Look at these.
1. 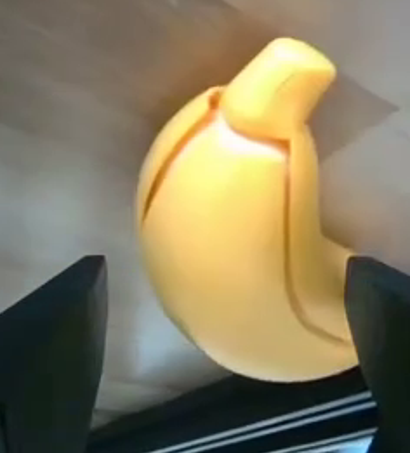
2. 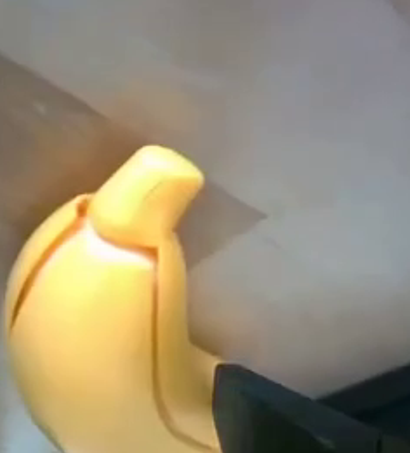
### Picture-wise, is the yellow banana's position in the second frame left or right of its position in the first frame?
left

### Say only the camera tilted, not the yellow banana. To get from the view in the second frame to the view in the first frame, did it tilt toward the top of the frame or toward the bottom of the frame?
toward the bottom of the frame

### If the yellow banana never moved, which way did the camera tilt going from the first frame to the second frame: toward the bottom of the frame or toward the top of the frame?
toward the top of the frame

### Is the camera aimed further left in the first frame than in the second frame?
yes

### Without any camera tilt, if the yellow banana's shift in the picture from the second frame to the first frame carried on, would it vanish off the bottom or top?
top

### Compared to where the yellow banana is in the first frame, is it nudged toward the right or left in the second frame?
left

